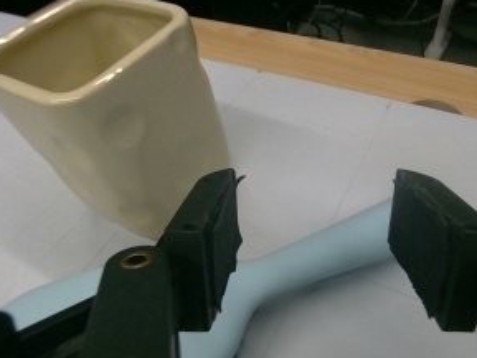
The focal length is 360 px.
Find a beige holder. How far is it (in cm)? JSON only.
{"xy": [126, 111], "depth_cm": 14.9}
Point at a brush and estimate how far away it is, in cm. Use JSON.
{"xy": [347, 246], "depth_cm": 17.3}
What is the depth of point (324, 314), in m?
0.180
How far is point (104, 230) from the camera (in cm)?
22.6
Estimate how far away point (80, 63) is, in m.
0.200
